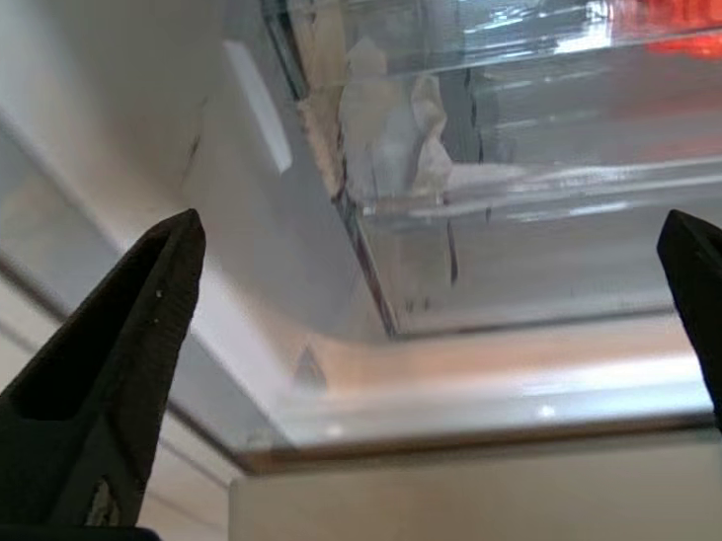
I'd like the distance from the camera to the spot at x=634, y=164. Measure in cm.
23.2 cm

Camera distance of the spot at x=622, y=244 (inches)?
9.6 in

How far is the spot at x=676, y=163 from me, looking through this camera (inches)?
9.2 in

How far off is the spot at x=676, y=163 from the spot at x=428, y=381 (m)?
0.127 m

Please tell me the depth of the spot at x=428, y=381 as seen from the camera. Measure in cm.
26.4 cm

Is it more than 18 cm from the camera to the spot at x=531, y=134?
Yes

